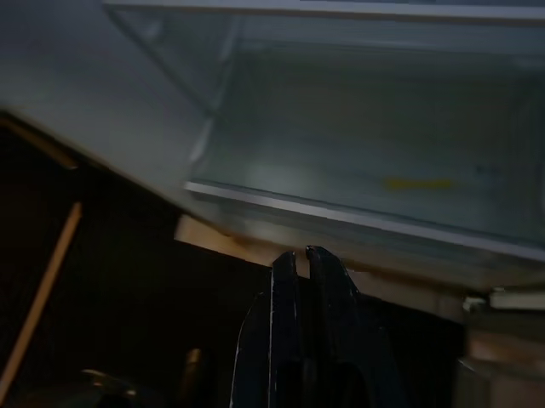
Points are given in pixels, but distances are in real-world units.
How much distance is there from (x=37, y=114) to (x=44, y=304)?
71.7cm

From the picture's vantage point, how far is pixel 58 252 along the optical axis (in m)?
0.850

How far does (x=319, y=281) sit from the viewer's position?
0.272ft

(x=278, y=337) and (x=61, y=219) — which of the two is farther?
(x=61, y=219)

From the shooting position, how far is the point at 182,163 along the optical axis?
18.66 inches

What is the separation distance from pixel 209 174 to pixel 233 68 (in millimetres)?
168

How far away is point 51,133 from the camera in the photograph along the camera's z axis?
0.973 ft

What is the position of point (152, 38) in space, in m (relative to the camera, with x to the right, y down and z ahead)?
(-0.130, -0.175, 0.372)

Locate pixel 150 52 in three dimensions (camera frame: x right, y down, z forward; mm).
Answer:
(-134, -161, 375)

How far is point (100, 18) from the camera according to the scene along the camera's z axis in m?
0.315

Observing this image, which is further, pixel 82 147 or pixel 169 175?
pixel 169 175

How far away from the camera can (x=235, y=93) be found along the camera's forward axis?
52.3cm

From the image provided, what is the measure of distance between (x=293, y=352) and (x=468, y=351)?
662 mm

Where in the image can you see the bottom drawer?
[366,171]

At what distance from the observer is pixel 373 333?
7.1cm

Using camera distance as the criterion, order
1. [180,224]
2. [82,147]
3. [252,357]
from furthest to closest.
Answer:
[180,224] → [82,147] → [252,357]

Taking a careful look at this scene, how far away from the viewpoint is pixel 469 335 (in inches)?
23.70

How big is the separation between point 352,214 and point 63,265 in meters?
0.756
